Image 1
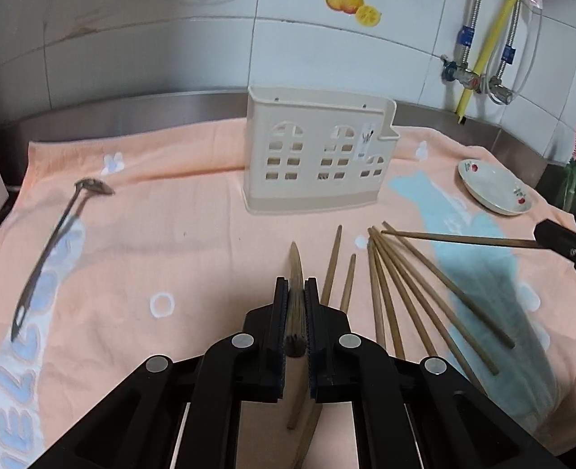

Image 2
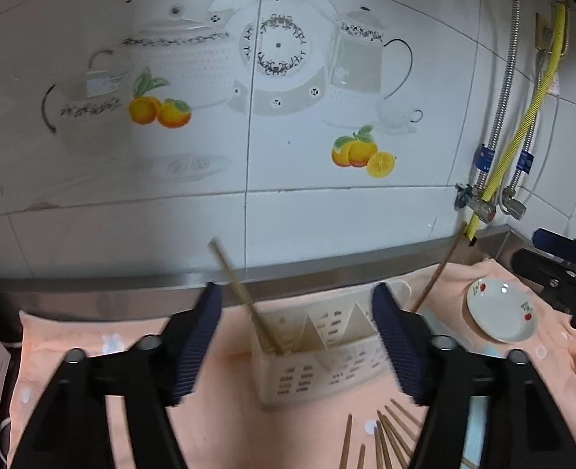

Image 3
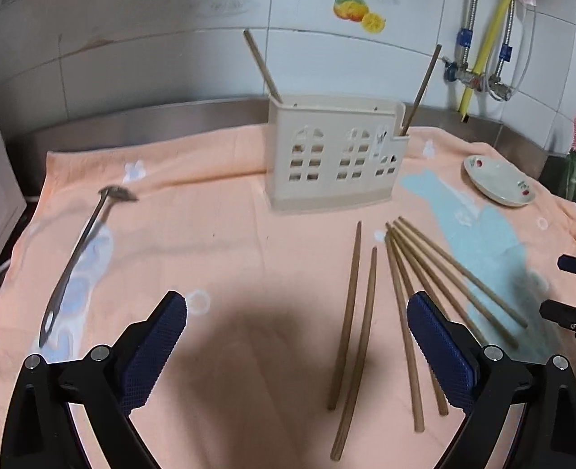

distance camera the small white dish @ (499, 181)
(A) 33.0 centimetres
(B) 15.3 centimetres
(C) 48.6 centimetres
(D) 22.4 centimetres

(C)

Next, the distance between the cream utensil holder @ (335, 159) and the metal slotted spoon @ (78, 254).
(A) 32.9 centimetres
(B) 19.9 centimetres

(A)

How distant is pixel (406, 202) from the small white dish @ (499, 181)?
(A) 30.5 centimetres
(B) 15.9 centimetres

(A)

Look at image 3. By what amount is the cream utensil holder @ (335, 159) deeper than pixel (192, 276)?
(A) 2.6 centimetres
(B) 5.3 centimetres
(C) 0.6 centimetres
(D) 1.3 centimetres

(B)

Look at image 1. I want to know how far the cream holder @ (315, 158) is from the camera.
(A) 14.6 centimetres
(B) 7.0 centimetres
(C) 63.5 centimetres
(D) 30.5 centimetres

(D)

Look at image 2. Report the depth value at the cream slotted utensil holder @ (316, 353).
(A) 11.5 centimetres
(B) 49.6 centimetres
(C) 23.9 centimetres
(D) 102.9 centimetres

(C)

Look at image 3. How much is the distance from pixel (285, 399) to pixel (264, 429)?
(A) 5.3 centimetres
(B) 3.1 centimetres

(B)

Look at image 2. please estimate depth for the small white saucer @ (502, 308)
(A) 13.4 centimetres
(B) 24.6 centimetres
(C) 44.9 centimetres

(C)

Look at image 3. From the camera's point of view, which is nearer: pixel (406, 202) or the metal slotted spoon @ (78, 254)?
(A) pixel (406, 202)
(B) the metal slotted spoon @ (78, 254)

(B)

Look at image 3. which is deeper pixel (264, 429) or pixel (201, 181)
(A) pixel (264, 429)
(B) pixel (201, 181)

(B)

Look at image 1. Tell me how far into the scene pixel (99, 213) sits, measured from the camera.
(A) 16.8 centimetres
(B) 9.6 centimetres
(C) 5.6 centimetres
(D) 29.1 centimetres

(D)

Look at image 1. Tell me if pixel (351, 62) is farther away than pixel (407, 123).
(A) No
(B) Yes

(A)

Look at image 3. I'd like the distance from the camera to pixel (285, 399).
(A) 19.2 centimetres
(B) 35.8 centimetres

(A)

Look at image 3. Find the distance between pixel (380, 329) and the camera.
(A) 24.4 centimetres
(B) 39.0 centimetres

(A)

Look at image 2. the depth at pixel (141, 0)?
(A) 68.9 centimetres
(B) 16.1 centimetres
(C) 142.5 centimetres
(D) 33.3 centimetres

(B)

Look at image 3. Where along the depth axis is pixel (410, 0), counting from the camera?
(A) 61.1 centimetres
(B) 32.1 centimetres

(B)

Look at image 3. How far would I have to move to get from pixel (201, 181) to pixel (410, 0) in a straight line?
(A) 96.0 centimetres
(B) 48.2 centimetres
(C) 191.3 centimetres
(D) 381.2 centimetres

(B)

